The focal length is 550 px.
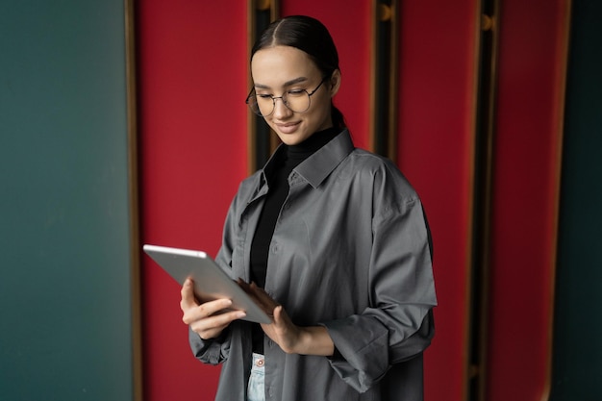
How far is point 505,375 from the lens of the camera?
111 inches

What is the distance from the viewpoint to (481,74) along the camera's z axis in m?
2.45

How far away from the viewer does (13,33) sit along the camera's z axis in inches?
59.3

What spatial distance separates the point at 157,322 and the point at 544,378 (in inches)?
87.2

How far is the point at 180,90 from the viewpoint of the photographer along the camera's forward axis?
5.72ft

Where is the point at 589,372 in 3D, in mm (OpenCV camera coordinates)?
(1600, 956, 3055)

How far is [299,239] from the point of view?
1073mm

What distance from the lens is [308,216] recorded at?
1087 mm

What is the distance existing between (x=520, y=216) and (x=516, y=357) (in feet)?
2.42

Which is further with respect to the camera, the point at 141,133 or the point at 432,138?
the point at 432,138

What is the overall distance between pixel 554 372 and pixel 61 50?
9.50 ft

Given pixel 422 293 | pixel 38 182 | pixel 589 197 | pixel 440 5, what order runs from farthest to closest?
pixel 589 197
pixel 440 5
pixel 38 182
pixel 422 293

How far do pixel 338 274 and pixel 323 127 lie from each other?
322 mm

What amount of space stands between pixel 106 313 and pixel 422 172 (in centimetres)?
137

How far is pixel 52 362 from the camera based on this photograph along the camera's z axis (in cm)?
162

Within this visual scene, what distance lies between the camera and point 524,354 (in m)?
2.88

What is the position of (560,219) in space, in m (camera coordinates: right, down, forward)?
(1.37, 0.10, 2.91)

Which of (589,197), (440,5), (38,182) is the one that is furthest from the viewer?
(589,197)

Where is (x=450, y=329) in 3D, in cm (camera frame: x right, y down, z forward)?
(69, 59, 252)

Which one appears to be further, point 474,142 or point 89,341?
point 474,142

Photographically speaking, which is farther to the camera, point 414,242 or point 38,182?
point 38,182

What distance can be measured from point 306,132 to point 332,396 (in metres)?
0.53

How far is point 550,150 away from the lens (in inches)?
111
